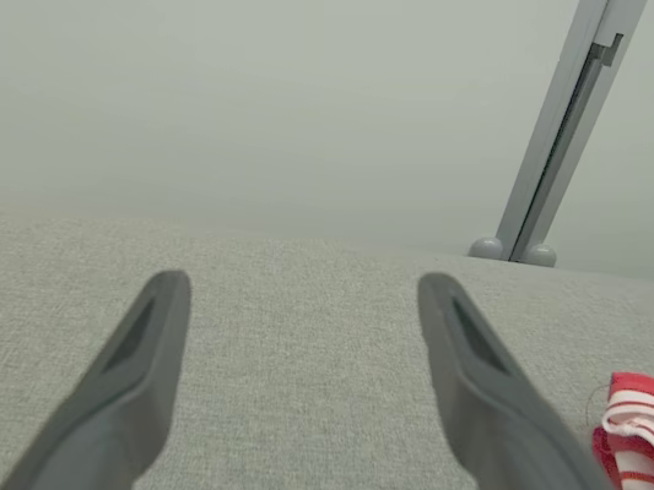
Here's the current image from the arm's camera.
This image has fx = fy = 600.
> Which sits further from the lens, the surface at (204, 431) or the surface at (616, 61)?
The surface at (616, 61) is farther.
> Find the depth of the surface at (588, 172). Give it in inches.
I'd estimate 28.8 inches.
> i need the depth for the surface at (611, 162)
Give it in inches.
28.5 inches.
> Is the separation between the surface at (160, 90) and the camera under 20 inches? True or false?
false
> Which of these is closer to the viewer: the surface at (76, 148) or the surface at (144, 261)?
The surface at (144, 261) sits closer.
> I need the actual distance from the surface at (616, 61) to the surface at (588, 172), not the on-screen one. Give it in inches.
Estimated: 5.2 inches.
